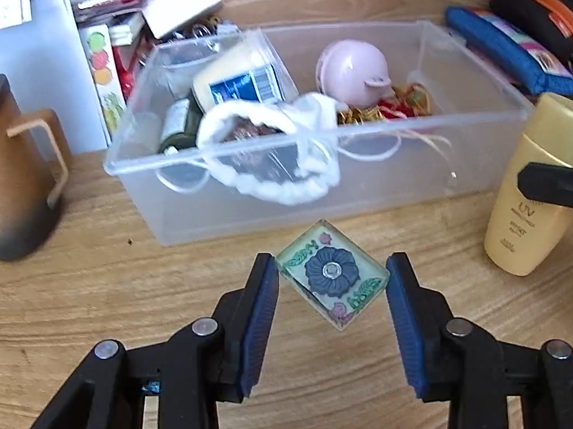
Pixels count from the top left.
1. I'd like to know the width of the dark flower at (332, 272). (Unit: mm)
19 millimetres.
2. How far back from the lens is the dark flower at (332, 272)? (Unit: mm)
118 millimetres.
